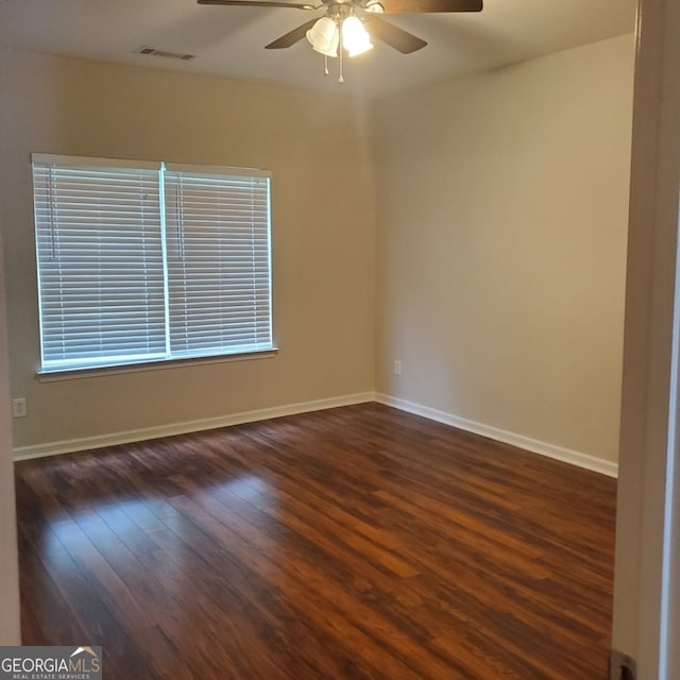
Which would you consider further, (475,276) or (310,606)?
(475,276)

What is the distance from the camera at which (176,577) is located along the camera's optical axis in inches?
105

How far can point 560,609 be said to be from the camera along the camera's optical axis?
2424 millimetres

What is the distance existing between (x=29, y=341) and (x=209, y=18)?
7.32 ft

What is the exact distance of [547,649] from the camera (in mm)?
2184

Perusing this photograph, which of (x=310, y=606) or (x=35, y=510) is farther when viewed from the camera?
(x=35, y=510)

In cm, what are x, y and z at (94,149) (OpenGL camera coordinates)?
(-160, 124, -422)

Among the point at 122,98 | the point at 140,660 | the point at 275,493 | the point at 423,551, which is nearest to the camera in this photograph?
the point at 140,660

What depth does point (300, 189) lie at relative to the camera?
511 centimetres

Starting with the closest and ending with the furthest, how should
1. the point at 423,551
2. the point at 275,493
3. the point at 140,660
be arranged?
the point at 140,660 → the point at 423,551 → the point at 275,493

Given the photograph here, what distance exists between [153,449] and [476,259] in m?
2.58

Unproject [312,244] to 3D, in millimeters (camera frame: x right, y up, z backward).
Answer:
(-218, 765, -5234)

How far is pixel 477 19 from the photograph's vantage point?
3.38 m

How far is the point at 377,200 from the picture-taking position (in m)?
5.48

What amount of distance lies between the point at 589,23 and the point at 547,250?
129 centimetres

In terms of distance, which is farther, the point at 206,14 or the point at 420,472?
the point at 420,472

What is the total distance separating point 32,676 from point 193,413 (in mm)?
3333

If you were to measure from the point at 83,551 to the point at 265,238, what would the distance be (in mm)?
2778

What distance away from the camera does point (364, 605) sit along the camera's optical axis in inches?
96.7

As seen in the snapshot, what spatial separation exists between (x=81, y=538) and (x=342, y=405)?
9.12 feet

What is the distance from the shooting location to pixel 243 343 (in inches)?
198

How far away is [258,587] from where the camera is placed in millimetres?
2592

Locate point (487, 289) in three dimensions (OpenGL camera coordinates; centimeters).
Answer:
(103, 35, -454)
